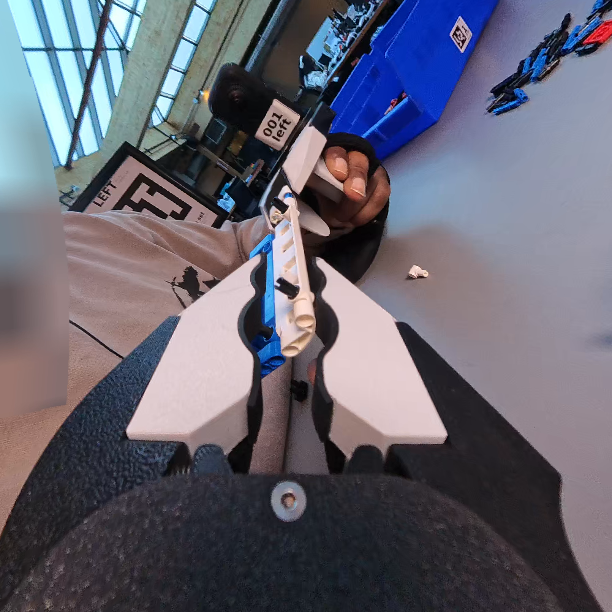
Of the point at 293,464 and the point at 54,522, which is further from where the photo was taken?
the point at 293,464

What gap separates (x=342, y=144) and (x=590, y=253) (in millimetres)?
159

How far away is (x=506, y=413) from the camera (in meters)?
0.145

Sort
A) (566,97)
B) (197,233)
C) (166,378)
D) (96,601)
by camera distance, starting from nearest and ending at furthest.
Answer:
(96,601)
(166,378)
(566,97)
(197,233)

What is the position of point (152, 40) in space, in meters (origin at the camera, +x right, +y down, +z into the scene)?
(-2.186, -3.787, 3.996)

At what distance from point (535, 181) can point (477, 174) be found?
0.060m

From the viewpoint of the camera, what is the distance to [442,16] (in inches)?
14.49

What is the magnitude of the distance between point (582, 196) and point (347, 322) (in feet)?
0.553

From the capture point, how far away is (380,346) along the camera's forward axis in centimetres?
8.7

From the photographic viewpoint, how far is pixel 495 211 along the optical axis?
216mm

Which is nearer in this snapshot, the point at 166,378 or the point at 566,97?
the point at 166,378

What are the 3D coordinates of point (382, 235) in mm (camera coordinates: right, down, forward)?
(83, -79, 335)

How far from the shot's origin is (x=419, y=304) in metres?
0.229

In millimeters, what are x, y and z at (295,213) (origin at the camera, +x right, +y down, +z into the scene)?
(-6, -49, 158)

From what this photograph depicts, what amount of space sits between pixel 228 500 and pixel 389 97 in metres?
0.701

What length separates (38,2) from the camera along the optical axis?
374.8cm

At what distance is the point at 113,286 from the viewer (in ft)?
0.990

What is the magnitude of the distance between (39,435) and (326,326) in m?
0.211

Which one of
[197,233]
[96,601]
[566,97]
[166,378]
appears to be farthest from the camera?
[197,233]

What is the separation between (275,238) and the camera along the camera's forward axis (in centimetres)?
15.5

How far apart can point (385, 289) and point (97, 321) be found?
260 mm

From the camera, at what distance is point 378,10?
2104 millimetres

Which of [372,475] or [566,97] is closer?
[372,475]
